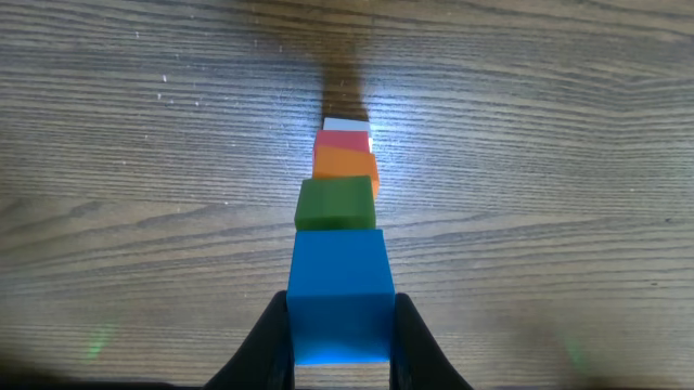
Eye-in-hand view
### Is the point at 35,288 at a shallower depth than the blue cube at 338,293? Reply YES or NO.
NO.

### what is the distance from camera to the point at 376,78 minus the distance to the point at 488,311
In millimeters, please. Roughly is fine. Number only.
-92

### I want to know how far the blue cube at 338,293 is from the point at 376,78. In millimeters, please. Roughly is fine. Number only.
141

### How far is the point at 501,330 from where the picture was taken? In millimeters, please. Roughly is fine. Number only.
297

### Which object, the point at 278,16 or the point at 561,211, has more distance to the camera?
point at 561,211

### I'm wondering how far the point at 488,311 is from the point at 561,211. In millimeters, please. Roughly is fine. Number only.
100

